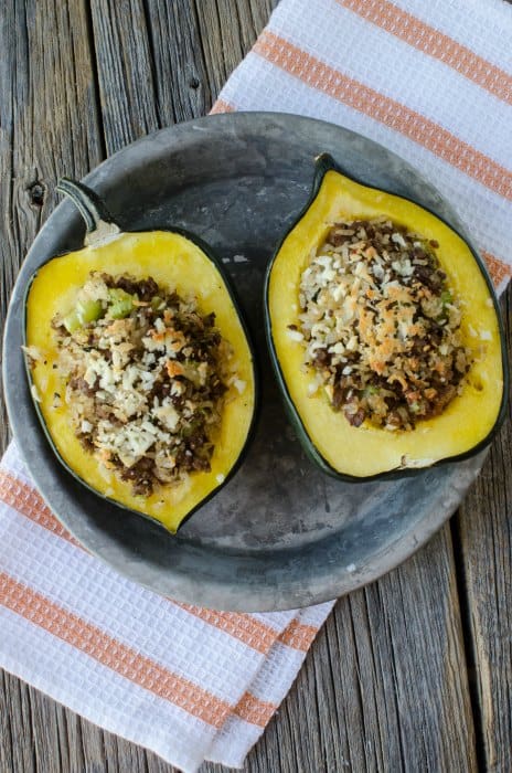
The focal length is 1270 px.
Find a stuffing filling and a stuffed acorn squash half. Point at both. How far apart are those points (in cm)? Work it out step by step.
Stuffing filling: pixel (142, 379), depth ≈ 49.8 cm
Stuffed acorn squash half: pixel (140, 366), depth ≈ 49.9 cm
Gap across the image ≈ 0.5 cm
Depth gap = 49.9 - 49.8 = 0.1 cm
Straight-line distance = sqrt(gap across the image^2 + depth gap^2) = sqrt(0.5^2 + 0.1^2) = 0.5 cm
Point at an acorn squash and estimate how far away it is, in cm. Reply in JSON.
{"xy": [173, 275], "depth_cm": 52.0}
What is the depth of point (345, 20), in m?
0.589
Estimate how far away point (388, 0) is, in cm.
59.1
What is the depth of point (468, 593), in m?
0.608
